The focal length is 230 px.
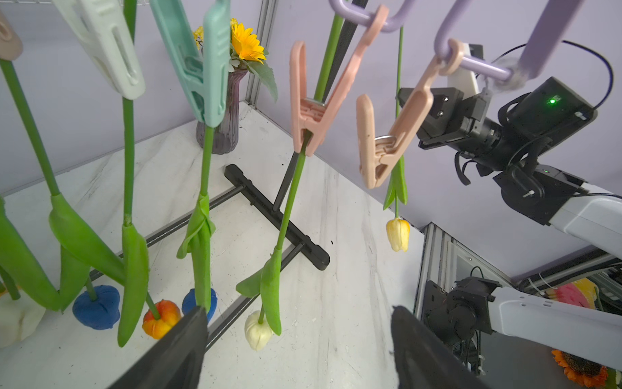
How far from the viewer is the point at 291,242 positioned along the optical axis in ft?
1.655

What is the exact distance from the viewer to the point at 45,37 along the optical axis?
0.308 meters

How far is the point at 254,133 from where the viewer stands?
27.05 inches

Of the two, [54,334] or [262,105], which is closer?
[54,334]

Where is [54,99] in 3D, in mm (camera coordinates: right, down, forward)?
(-424, -147, 355)

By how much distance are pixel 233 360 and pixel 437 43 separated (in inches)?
16.55

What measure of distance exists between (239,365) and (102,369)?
0.569ft

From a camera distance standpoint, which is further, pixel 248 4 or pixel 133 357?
pixel 248 4

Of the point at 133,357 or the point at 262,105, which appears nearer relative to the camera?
the point at 133,357

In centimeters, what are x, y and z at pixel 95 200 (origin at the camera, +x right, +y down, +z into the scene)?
(-39.3, 1.0, 39.9)

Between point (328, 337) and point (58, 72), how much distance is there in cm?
60.9

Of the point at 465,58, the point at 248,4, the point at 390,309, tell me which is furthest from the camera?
the point at 248,4

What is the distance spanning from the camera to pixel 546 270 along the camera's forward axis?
660 millimetres

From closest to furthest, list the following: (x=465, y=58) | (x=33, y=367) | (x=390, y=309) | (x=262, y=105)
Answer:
1. (x=465, y=58)
2. (x=33, y=367)
3. (x=390, y=309)
4. (x=262, y=105)

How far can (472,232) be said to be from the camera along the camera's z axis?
0.705 metres

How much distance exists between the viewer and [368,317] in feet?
1.544

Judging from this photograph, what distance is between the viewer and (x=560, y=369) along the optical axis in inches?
22.70

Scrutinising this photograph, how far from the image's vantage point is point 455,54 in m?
0.104

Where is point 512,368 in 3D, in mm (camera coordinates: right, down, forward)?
(441, 356, 527)

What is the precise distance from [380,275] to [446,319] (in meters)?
0.142

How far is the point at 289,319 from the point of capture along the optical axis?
16.10 inches

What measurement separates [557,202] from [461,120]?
156 mm

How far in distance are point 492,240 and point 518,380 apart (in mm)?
316
